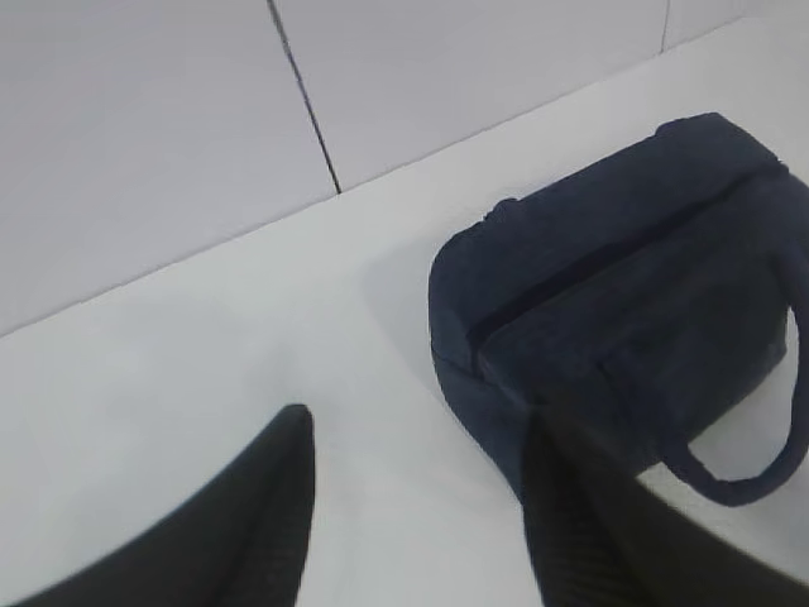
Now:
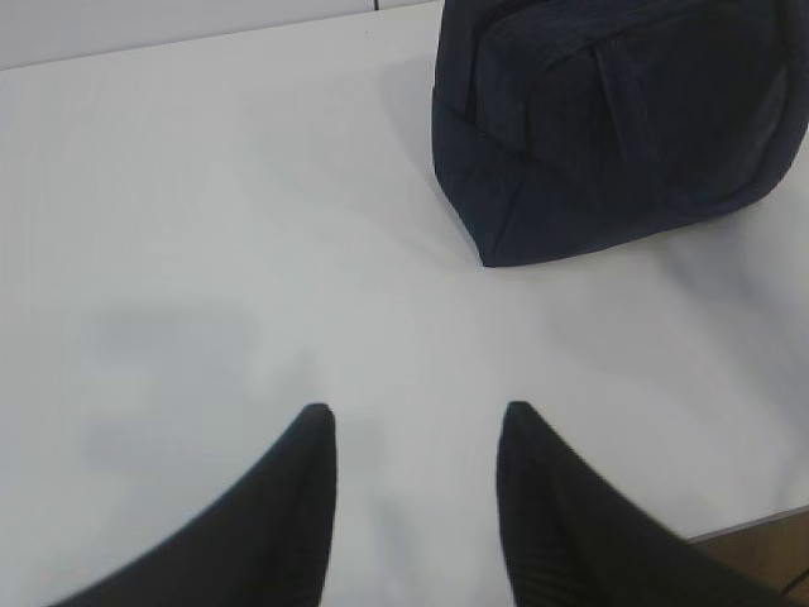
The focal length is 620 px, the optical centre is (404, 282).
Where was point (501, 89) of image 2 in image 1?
[511, 393]
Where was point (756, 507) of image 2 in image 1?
out of view
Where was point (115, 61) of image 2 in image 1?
[89, 319]
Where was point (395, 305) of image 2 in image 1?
[445, 577]
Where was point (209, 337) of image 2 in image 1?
out of view
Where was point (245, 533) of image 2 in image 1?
on the gripper
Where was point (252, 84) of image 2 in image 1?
[234, 317]
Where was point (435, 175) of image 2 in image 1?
[445, 394]
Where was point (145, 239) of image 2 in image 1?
hidden
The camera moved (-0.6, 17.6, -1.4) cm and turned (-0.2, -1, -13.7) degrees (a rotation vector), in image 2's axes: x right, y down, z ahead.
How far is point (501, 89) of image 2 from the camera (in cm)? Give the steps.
Same point in image 1: (511, 393)
Lens distortion: small
Corrected for the turn = (511, 393) rotated by (0.2, 1, 13.7) degrees = (493, 415)
Shift in y = 415 - 89 = 326 px
Pixels from centre = 415 - 282 = 133 px
Depth = (focal length × move down - pixels from centre × move ahead) / shift = (620 × 17.6 - 133 × (-1.4)) / 326 = (10912 - (-186.2)) / 326 = 11098.2 / 326 = 34.0 cm
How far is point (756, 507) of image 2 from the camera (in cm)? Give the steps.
Same point in image 1: out of view, so can't triangulate
Depth ≈ 33.3 cm
